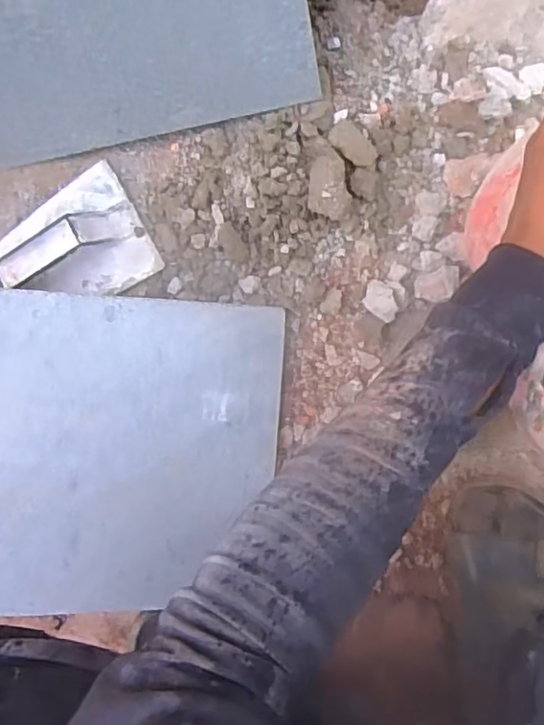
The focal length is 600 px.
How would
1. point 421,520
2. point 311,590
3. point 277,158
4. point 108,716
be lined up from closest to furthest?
point 108,716 → point 311,590 → point 277,158 → point 421,520

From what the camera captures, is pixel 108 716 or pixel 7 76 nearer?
pixel 108 716

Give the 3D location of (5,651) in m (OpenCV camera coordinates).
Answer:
(-0.123, 0.134, 0.269)

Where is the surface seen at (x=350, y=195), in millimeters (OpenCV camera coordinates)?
(66, -141, 513)

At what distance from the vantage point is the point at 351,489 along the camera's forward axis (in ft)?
0.933

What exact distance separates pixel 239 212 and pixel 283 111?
3.53 inches

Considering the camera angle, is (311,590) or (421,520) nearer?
(311,590)

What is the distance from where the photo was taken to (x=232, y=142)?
1.737ft

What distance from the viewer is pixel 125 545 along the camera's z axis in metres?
0.534

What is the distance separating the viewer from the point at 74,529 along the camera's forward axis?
20.42 inches

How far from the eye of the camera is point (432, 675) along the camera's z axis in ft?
1.821

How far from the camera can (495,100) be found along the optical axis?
48.1cm

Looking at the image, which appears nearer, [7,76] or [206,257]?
[7,76]

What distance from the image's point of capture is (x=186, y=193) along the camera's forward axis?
0.537 m

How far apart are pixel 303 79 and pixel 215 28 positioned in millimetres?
83

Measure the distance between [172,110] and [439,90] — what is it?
220mm

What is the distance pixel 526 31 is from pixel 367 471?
402mm

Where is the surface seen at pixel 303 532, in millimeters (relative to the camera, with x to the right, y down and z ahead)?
(15, 80, 281)

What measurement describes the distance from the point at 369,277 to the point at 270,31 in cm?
21.3

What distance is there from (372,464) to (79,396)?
0.315m

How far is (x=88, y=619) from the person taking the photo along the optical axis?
0.619 meters

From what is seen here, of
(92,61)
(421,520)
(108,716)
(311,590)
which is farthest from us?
(421,520)

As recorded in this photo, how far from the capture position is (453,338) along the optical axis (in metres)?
0.289
